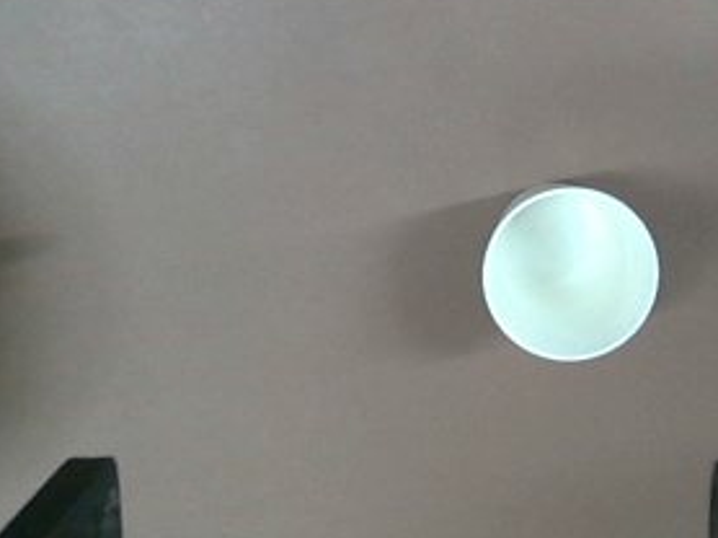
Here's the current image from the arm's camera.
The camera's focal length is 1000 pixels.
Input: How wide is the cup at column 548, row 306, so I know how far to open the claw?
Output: Approx. 8 cm
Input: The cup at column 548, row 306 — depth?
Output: Approx. 47 cm
